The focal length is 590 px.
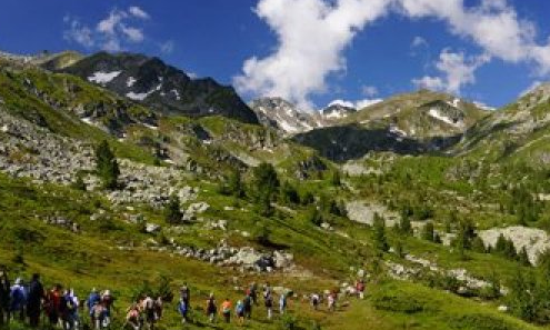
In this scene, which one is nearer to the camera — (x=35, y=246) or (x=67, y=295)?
(x=67, y=295)

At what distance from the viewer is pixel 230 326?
47.1 m

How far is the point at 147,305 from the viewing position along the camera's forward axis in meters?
38.2

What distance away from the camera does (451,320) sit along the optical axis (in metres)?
61.6

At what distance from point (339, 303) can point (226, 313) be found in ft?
81.2

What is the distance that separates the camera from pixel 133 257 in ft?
232

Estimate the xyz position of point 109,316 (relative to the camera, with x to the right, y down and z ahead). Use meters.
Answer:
(-9.55, 8.78, 35.88)

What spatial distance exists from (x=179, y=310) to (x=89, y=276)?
14.6 metres

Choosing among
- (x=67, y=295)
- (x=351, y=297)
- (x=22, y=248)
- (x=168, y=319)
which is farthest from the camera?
(x=351, y=297)

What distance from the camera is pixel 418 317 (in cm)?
6317

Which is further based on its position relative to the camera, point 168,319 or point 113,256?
point 113,256

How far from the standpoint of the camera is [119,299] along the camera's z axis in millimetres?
46481

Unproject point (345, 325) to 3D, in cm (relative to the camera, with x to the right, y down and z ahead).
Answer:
(738, 1659, 6184)

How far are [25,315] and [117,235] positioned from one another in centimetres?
4697

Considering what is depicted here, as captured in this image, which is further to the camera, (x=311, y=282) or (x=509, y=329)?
(x=311, y=282)

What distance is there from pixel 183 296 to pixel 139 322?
18.5ft

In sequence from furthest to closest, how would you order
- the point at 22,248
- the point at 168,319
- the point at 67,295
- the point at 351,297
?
the point at 351,297, the point at 22,248, the point at 168,319, the point at 67,295

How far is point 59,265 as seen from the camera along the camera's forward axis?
57.7m

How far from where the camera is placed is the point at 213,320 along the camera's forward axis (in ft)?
156

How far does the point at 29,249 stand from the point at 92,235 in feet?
55.2

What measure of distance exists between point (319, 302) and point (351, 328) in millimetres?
9317

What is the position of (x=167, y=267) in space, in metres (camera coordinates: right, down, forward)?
(-12.20, 11.68, 69.77)

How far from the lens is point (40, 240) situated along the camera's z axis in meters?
63.0
